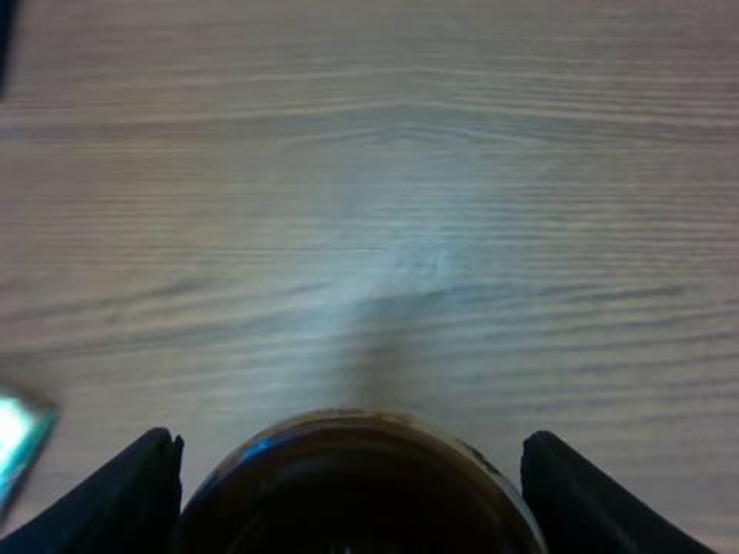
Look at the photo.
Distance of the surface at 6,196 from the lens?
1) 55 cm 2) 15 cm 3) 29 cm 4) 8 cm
3)
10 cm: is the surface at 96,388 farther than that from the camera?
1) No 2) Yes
2)
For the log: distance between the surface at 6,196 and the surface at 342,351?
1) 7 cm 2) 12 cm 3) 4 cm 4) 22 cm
4)
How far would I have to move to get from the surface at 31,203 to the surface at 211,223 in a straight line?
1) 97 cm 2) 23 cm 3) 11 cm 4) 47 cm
3)
